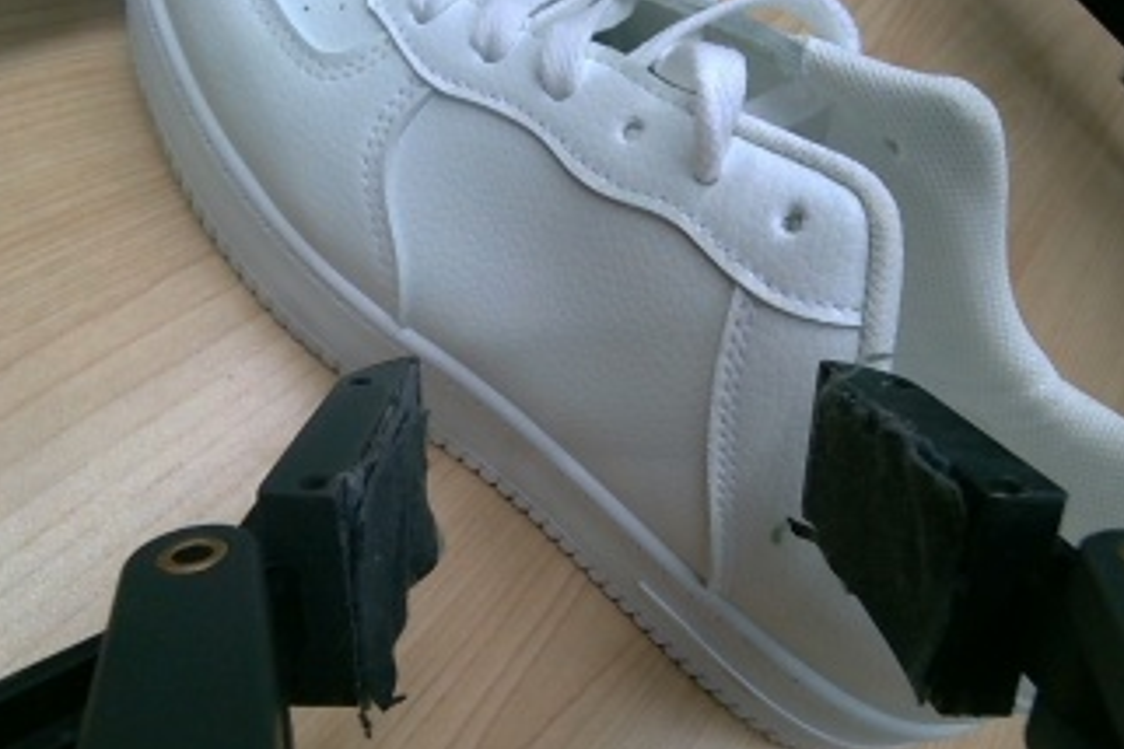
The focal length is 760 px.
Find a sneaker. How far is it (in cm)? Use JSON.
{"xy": [597, 194], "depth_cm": 13.0}
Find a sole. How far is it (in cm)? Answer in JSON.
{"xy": [782, 698], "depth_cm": 16.5}
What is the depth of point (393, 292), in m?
0.15
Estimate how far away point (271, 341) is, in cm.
17.7
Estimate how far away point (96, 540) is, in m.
0.15
